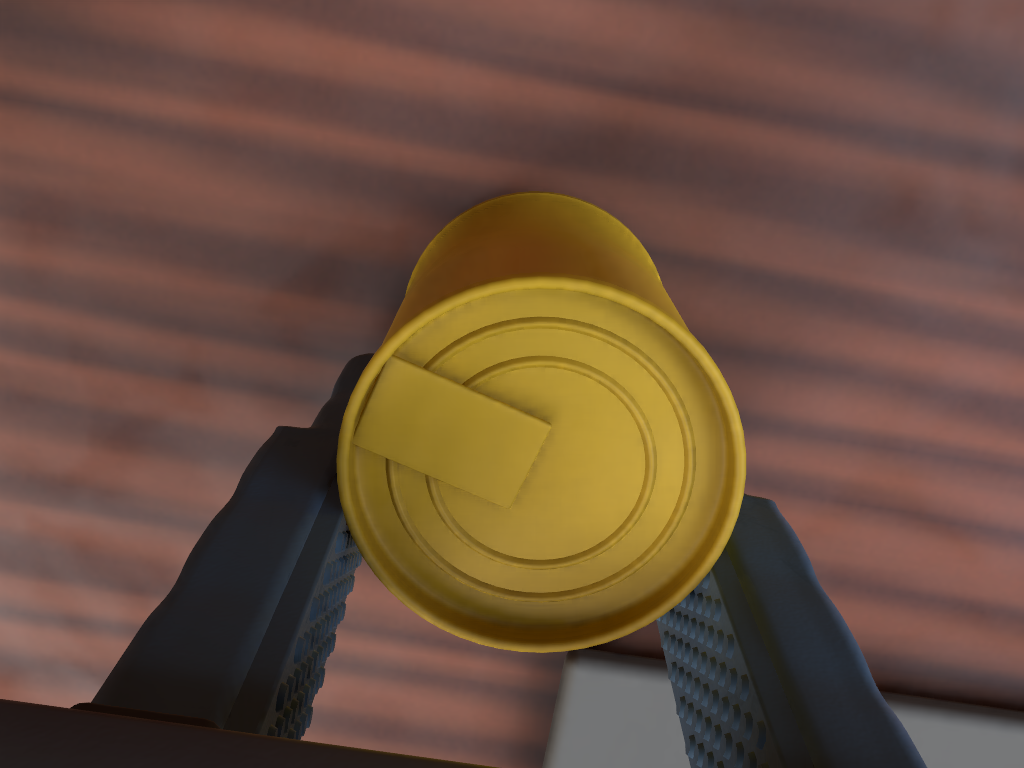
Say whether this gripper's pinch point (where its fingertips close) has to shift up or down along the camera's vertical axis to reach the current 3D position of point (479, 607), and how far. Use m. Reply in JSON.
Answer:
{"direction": "down", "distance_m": 0.023}

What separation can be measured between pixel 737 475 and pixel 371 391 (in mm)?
51

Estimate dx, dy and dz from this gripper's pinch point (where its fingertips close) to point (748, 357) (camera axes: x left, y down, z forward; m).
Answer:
(-0.049, -0.015, 0.002)

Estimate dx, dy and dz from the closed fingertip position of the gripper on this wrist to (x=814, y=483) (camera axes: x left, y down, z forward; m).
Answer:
(-0.067, 0.013, 0.011)

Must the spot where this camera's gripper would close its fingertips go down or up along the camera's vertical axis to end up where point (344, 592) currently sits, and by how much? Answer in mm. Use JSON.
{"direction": "down", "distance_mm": 22}

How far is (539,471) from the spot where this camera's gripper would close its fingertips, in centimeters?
7.2

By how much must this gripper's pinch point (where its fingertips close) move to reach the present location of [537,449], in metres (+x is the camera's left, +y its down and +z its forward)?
(-0.002, -0.001, -0.075)

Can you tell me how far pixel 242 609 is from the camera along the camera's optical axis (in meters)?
0.109

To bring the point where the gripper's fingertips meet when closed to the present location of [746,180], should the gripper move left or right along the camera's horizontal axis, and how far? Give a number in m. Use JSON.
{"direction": "right", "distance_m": 0.046}

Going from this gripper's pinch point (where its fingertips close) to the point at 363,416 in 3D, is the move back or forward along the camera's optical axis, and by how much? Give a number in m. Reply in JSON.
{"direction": "back", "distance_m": 0.076}

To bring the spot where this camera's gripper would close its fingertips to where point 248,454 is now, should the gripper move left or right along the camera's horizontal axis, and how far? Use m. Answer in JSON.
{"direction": "left", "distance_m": 0.060}

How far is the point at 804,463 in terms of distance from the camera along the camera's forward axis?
218 millimetres

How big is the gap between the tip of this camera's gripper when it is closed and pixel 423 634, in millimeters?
60

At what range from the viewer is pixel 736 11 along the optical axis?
0.188 meters

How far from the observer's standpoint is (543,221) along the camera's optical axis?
6.63 inches

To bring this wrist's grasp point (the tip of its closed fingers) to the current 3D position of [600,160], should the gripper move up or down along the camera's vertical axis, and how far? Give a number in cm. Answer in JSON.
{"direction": "up", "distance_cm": 5.5}

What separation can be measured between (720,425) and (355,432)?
0.163 feet

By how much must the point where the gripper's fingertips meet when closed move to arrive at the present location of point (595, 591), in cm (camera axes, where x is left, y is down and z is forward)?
(-1.1, 2.0, -6.6)

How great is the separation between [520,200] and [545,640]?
89 mm

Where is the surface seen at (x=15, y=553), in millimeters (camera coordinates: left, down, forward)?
(115, 39, 227)
